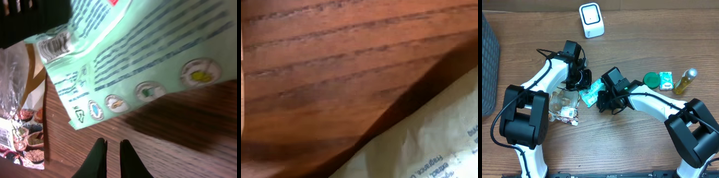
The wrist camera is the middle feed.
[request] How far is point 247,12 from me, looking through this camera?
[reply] 8.3 cm
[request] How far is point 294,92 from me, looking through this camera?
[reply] 9.5 cm
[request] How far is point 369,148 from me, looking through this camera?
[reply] 10.5 cm
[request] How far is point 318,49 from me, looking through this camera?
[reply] 9.3 cm
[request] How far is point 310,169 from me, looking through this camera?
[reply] 10.6 cm
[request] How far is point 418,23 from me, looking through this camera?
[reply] 10.3 cm
